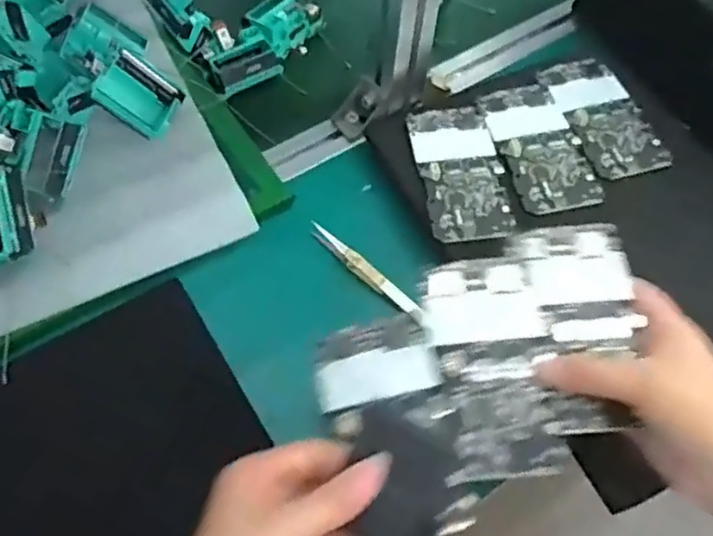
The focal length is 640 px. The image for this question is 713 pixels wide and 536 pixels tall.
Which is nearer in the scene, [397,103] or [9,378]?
[9,378]

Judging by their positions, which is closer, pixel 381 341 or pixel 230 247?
pixel 381 341

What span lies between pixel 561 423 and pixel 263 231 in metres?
0.265

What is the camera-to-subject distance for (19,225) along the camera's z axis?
0.429 metres

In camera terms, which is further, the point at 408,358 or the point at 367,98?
the point at 367,98

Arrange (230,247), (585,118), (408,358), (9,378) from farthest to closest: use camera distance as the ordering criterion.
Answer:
(585,118) > (230,247) > (9,378) > (408,358)

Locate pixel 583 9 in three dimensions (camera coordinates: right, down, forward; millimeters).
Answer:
(226, -260, 646)

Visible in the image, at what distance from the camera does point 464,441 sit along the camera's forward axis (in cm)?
36.6

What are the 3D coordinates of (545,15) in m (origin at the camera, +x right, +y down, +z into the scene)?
(0.202, -0.271, 0.691)

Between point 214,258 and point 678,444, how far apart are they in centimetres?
33.0

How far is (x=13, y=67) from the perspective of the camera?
1.593ft

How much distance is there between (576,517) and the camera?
3.464 ft

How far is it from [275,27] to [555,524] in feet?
2.936

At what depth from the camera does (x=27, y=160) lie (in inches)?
18.99

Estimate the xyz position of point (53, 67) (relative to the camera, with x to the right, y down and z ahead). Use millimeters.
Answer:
(-262, -173, 527)

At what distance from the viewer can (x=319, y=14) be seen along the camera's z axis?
0.641 m

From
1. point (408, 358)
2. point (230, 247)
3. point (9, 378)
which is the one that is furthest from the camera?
point (230, 247)

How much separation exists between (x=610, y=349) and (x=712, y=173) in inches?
11.38

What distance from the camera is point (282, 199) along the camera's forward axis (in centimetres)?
53.2

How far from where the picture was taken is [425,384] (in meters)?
0.374

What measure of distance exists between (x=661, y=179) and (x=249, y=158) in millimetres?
383

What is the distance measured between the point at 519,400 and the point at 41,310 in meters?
0.337

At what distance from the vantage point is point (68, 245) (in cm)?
47.3
